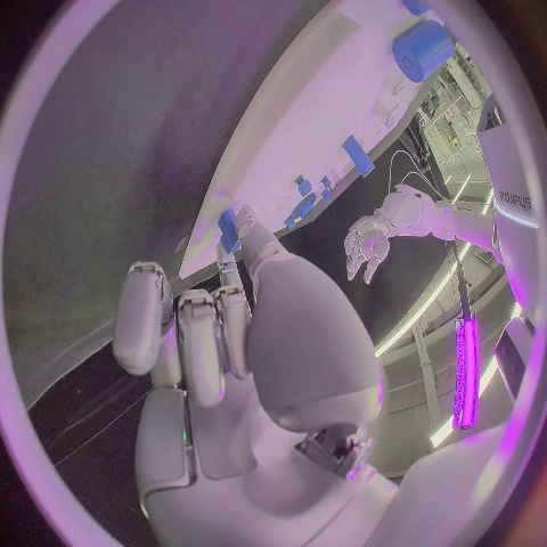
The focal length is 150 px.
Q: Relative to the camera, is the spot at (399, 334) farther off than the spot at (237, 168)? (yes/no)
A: yes
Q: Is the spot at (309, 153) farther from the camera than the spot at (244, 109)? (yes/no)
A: yes
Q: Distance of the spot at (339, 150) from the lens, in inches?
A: about 5.8 inches
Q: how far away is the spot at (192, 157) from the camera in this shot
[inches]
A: about 2.5 inches
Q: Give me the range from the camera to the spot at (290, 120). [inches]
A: about 2.5 inches
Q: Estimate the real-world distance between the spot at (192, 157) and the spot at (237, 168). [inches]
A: about 1.0 inches
